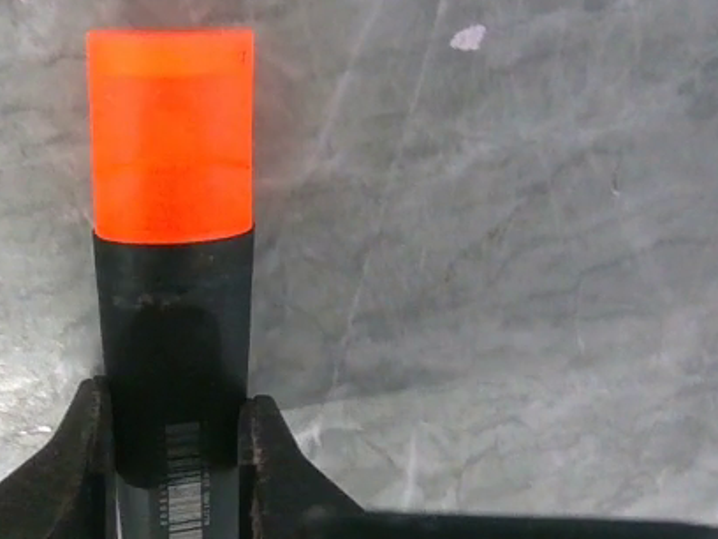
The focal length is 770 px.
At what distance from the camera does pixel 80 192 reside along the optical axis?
132mm

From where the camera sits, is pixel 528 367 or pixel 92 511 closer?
pixel 92 511

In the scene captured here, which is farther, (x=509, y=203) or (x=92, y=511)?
(x=509, y=203)

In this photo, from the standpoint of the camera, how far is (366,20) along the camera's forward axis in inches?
5.25

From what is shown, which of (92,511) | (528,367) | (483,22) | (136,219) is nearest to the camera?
(92,511)

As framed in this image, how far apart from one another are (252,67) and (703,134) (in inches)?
3.38

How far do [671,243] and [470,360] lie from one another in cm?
4.4

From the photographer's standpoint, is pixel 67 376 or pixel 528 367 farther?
pixel 528 367

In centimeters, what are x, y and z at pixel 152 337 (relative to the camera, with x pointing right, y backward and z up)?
(-3.5, -12.6, -1.1)

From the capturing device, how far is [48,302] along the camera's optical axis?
0.137m

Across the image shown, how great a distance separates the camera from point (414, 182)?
14.5cm

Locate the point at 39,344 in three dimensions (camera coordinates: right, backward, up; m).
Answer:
(-0.062, -0.139, -0.014)

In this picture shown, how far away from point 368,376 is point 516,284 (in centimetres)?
3.4

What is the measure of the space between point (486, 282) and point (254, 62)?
0.062 m

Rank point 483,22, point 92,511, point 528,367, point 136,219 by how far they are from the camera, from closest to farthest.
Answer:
point 92,511, point 136,219, point 483,22, point 528,367

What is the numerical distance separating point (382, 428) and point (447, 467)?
0.060ft

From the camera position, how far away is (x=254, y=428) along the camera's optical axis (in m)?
0.117

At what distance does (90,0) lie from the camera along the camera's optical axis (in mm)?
122

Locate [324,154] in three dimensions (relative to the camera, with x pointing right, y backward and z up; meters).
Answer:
(-0.007, -0.139, 0.020)

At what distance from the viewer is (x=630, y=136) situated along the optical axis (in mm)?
152

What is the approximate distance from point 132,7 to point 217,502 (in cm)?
9.0

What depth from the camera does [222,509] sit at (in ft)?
0.467

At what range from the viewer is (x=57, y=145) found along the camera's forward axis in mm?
128
